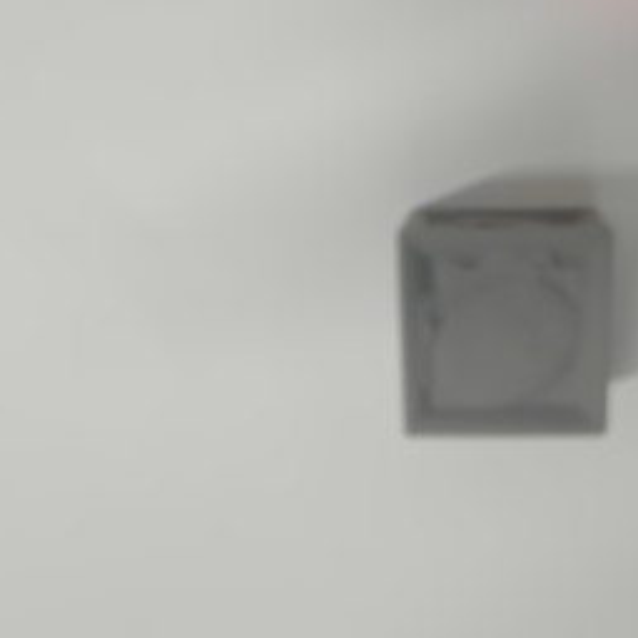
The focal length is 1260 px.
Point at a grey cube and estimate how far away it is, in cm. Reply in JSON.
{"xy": [502, 285], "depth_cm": 32.0}
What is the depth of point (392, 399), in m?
0.382
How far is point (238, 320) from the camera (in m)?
0.375
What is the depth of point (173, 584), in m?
0.401
